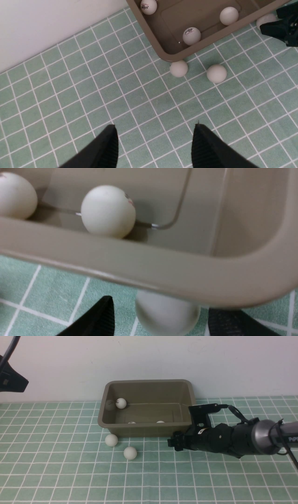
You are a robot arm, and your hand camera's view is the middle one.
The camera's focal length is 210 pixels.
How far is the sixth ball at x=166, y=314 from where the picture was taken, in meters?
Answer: 0.11 m or so.
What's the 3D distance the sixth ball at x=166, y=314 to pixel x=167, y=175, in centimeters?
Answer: They're about 13 cm apart.
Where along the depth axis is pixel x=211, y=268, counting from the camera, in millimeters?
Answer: About 63 mm from the camera.
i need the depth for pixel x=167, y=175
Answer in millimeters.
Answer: Estimated at 190 mm.
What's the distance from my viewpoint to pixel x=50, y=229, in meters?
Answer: It's about 0.08 m away.
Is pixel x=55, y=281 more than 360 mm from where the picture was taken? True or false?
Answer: False
